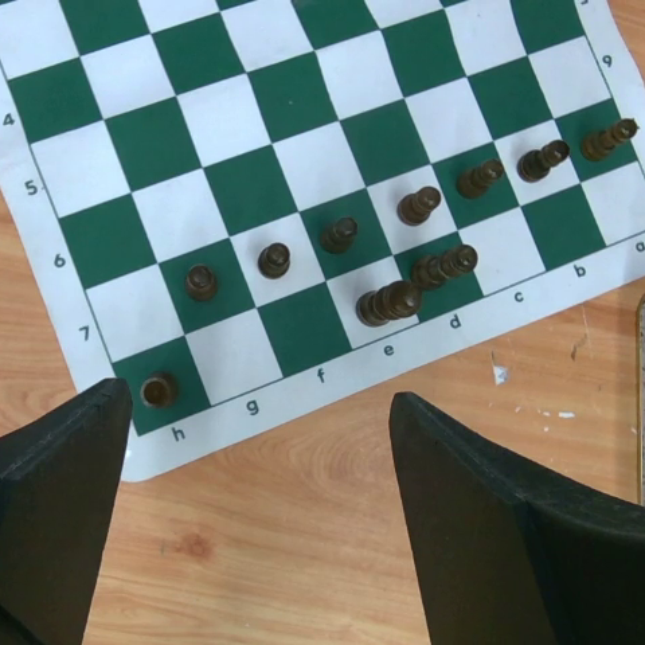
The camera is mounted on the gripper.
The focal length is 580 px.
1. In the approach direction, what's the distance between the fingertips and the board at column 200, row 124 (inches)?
Approximately 7.1 in
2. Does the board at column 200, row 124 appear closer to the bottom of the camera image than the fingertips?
No
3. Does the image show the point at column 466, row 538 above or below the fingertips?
Below
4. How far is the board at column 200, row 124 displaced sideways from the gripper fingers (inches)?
Left 1.3 in
